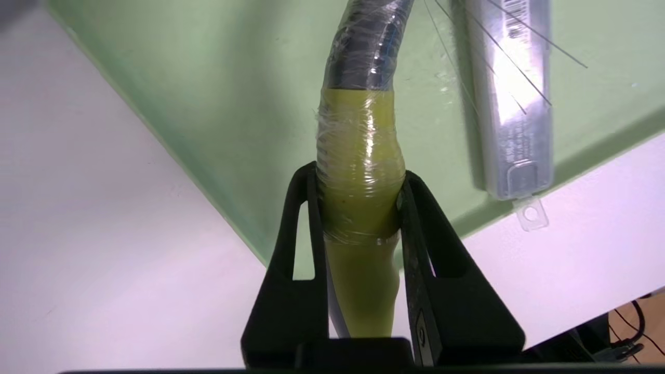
In terms of distance to the camera, between the spot at pixel column 586, row 278 and the slim grey case located at column 511, row 98 the larger belongs to the spot at pixel column 586, row 278.
The estimated depth of the spot at pixel column 132, row 85 from the camera is 17.5 cm.
Comparing how far the spot at pixel column 394, row 87 and the spot at pixel column 218, row 267 are from the camera, the farther is the spot at pixel column 218, row 267.
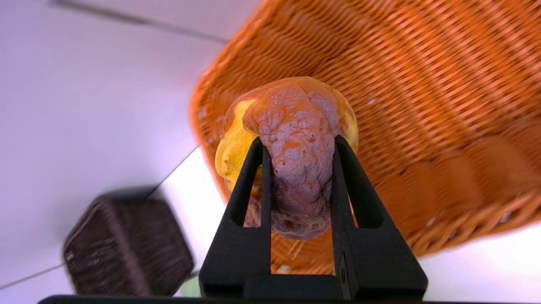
In terms of distance to the camera, between the cream puff located at column 296, row 156 and the spot at pixel column 464, row 160 the larger belongs to the spot at pixel column 464, row 160.
The estimated depth of the spot at pixel column 31, row 199 from the camera is 32.8 cm.
Comparing how far the spot at pixel column 178, row 142 and the spot at pixel column 403, row 66 are from the camera, the farther is the spot at pixel column 178, row 142.
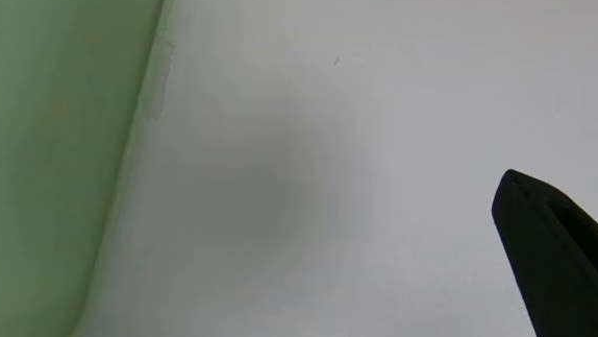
The estimated depth of the spot at pixel column 556, row 67 from the camera is 28.3 cm.
